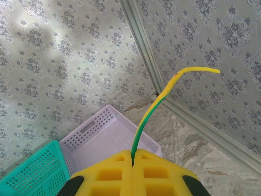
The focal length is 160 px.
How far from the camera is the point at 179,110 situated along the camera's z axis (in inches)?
25.13

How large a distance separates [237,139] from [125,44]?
49.6 centimetres

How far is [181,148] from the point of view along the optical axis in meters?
0.489

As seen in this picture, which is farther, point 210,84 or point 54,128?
point 54,128

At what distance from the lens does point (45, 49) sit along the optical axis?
1.655 feet

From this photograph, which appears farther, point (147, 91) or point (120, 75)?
point (147, 91)

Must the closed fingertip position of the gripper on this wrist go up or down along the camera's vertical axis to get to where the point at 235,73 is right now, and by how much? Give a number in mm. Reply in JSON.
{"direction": "up", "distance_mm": 90}

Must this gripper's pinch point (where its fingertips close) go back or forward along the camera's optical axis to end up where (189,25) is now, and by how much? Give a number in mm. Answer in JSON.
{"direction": "forward", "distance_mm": 287}

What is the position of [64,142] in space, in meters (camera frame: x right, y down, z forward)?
(-0.257, 0.173, 0.617)

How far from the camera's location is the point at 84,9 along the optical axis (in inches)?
19.95

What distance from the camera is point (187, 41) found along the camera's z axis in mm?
419

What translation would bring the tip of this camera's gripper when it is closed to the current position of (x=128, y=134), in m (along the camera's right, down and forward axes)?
(-0.010, 0.103, 0.520)

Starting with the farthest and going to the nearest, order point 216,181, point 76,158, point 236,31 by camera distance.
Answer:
point 76,158
point 216,181
point 236,31

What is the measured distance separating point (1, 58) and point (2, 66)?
0.025 meters

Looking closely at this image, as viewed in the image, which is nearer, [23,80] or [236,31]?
[236,31]

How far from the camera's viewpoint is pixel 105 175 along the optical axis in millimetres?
73

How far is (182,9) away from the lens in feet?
1.208

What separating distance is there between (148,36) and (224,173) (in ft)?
1.598

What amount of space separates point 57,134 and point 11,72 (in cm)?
28.1

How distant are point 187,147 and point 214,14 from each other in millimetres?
360

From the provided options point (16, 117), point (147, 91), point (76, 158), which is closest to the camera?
point (16, 117)

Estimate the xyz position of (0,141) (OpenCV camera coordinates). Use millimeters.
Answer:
(-460, 151, 556)

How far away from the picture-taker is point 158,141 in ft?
1.767

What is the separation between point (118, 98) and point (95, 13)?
0.334 m

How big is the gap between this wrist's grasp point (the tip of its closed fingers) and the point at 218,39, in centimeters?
34.1

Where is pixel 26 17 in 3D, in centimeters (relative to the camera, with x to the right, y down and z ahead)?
(-30.1, -23.1, 45.3)

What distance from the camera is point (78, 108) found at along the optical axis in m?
0.633
